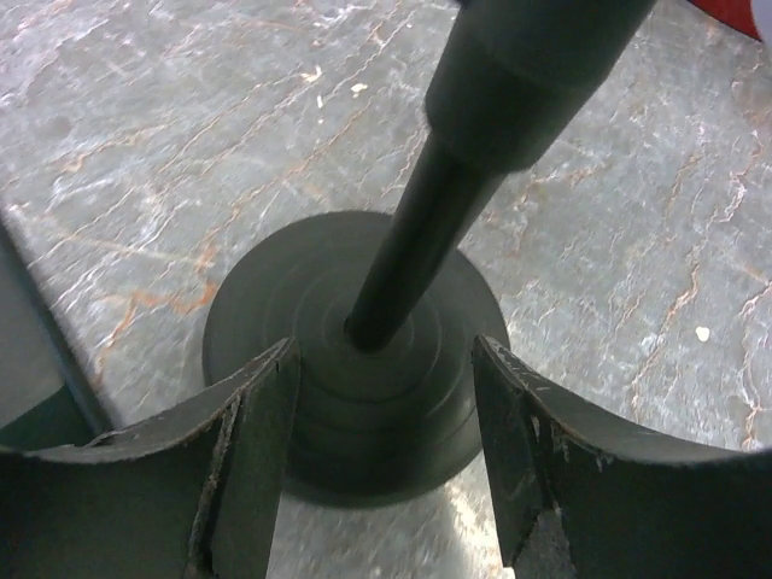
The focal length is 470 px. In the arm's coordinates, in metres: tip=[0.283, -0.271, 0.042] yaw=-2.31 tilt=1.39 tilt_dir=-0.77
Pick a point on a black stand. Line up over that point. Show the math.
Black stand: at (387, 416)
Where the gripper would land: (387, 350)
Gap right in the picture ≈ 0.003 m
Gap up in the picture ≈ -0.016 m
Picture right, in the arm's axes = (cos(yaw), sin(yaw)) = (cos(-2.31), sin(-2.31)) = (-0.674, -0.739)
Picture up, in the arm's axes = (-sin(yaw), cos(yaw)) = (0.739, -0.674)
Move = gap right × picture right + gap up × picture up = 0.003 × (-0.674, -0.739) + (-0.016) × (0.739, -0.674) = (-0.014, 0.009) m
Goal = tip + move = (0.283, -0.271) + (-0.014, 0.009) = (0.269, -0.262) m
Length of the move = √((-0.014)² + 0.009²) = 0.017 m
Lined up before moving (within 0.02 m)? 0.017 < 0.02, so yes
